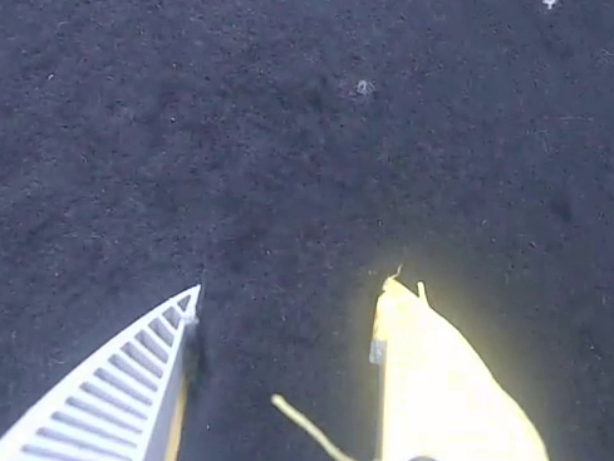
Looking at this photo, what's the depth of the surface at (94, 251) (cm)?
about 17.6 cm
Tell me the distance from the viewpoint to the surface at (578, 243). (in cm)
about 25.0 cm
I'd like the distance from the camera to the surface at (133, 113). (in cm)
about 20.3 cm
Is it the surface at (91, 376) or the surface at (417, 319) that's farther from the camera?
the surface at (417, 319)
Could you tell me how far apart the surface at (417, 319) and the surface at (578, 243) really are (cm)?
about 16.1 cm
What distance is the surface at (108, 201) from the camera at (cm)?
about 18.5 cm
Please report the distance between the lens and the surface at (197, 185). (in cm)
about 19.9 cm
